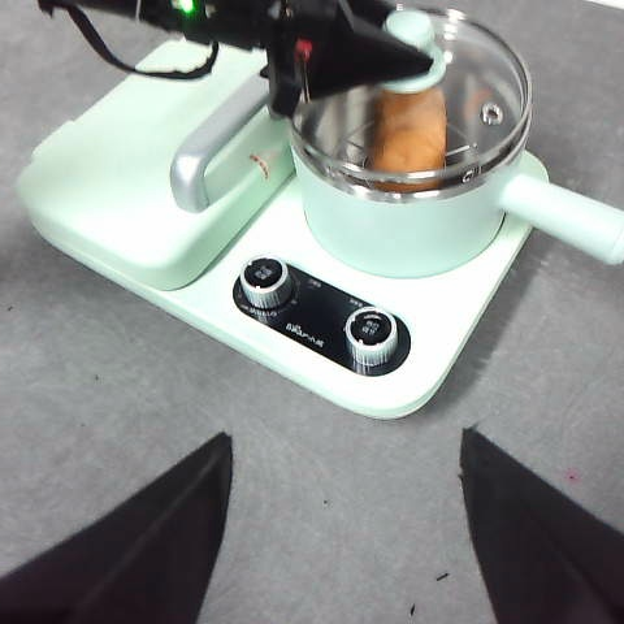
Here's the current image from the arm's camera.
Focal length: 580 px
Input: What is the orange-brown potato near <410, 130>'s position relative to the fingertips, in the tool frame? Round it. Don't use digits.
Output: four centimetres right, four centimetres up, twenty-eight centimetres forward
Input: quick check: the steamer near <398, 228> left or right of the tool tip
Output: right
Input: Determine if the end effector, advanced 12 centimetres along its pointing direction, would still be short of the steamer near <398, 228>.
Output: yes
